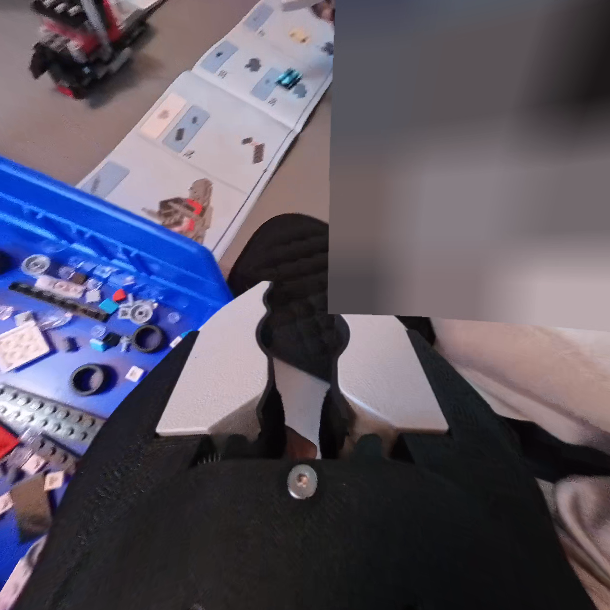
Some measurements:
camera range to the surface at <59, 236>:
15.3 cm
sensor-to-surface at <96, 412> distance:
16.8 cm
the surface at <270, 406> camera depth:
7.3 cm
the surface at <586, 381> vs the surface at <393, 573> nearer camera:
the surface at <393, 573>
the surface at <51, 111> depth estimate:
22.3 cm
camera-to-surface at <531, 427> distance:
31.0 cm
